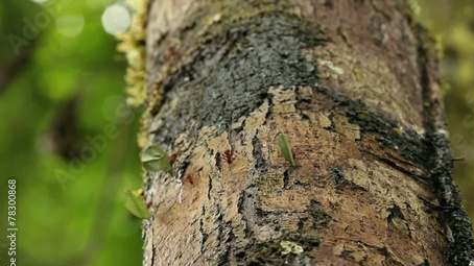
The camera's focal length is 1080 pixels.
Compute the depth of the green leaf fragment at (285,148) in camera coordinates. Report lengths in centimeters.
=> about 46.2 centimeters
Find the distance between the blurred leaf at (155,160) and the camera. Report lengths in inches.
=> about 19.8 inches
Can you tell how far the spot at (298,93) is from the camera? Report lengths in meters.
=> about 0.498 meters
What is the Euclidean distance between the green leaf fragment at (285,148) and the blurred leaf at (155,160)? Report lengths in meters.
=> about 0.072 meters
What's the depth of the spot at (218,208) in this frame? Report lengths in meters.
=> about 0.454 meters
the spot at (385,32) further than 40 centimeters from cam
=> yep
